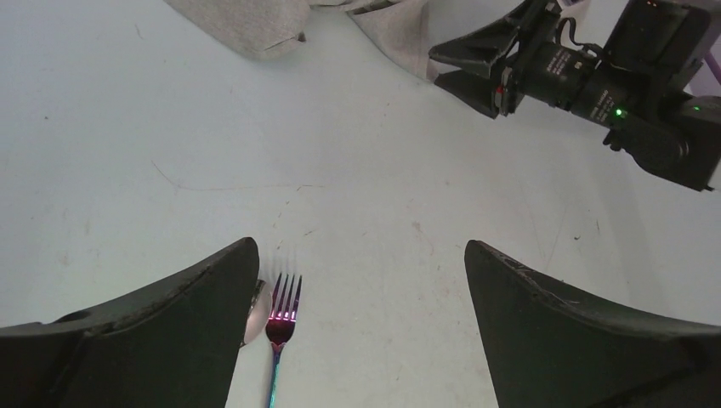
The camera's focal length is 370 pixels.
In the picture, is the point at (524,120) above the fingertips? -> Yes.
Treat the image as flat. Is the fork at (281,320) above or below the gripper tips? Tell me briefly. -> In the image, the fork at (281,320) is below the gripper tips.
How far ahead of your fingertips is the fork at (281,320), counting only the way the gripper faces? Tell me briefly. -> About 5.2 cm.
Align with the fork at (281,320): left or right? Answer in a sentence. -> I'd say left.
